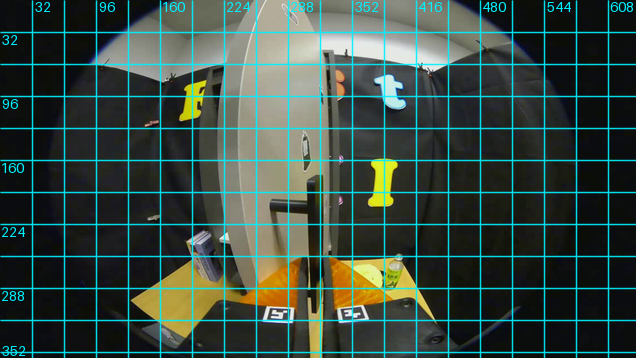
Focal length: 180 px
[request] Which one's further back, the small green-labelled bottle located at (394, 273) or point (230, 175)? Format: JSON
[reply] {"answer": "small green-labelled bottle located at (394, 273)"}
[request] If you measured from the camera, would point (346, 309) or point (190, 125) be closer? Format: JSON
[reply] {"answer": "point (346, 309)"}
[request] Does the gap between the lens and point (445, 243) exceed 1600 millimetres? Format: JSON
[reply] {"answer": false}
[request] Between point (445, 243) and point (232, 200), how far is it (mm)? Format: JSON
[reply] {"answer_mm": 1049}
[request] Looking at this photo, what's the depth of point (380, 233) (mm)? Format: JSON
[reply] {"answer_mm": 905}
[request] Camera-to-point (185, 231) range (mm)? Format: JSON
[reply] {"answer_mm": 866}
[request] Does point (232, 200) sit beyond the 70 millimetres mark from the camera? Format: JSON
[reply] {"answer": true}
